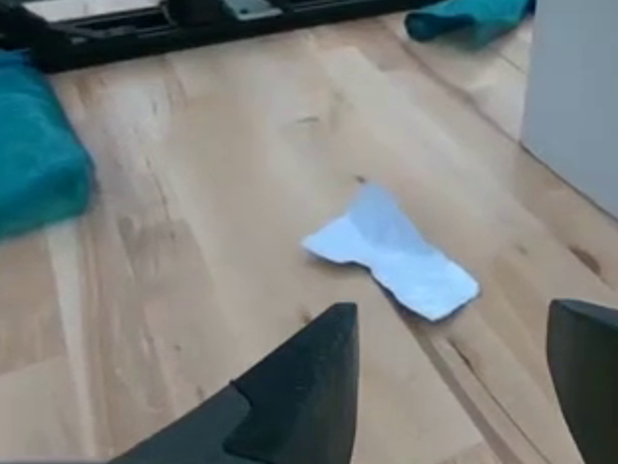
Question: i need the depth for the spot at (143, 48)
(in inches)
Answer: About 25.3 in.

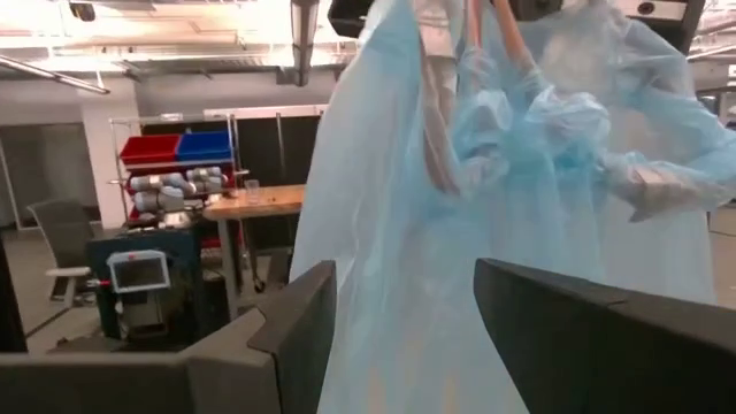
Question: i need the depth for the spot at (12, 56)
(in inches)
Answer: About 153.2 in.

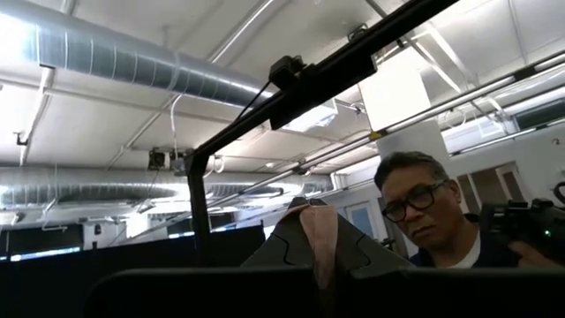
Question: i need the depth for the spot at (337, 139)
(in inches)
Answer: About 188.3 in.

